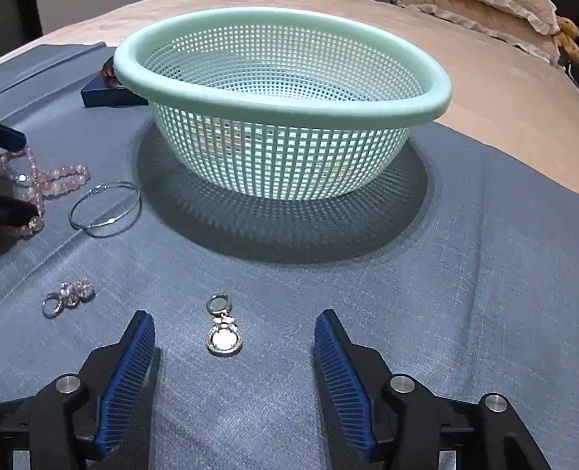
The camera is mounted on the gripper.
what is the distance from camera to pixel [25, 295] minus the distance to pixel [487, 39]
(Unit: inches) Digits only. -27.9
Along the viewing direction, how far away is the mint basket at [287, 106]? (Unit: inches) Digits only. 4.6
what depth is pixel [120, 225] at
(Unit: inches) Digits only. 6.6
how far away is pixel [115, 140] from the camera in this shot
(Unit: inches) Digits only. 8.8
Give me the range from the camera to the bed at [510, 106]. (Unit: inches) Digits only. 14.4
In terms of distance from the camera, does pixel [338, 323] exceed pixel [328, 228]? No.
